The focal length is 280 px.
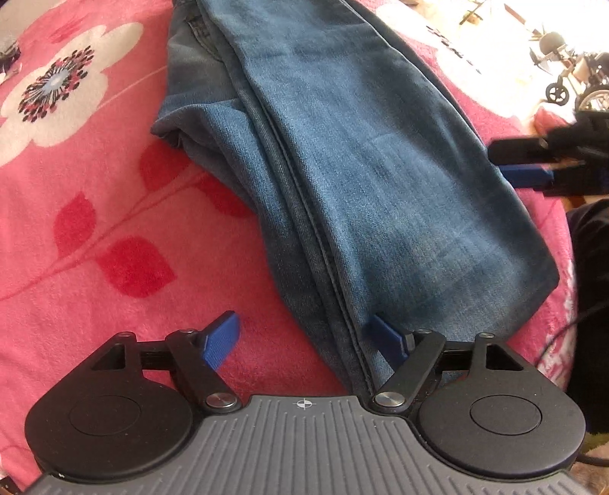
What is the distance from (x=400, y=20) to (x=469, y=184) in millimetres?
243

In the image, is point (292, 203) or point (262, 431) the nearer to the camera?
point (262, 431)

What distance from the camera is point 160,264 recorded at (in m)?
0.154

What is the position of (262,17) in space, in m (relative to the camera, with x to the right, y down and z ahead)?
(-0.035, -0.189, 0.170)

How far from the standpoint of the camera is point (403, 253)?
0.478ft

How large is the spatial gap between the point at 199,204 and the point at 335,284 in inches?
3.75

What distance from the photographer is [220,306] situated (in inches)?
5.97

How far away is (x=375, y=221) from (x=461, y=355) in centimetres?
8.4

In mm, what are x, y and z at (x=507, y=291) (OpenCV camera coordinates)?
(128, 25, 146)

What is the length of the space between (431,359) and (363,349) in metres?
0.060

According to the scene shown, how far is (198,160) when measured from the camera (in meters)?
0.163

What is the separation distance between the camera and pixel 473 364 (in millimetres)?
69

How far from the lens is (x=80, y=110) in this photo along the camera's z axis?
0.568 feet

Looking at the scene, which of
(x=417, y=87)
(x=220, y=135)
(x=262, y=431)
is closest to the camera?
(x=262, y=431)

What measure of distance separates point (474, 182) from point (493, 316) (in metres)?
0.089

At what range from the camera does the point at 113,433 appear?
4.2 cm

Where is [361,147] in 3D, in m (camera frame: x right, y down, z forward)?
(0.033, -0.062, 0.158)

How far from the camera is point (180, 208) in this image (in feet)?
0.536

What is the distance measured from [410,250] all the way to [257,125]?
10.8 cm

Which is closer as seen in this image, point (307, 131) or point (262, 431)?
point (262, 431)

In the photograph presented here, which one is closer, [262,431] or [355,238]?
[262,431]

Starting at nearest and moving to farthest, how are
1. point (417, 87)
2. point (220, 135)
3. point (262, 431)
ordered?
point (262, 431) → point (220, 135) → point (417, 87)

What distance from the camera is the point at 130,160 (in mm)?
168
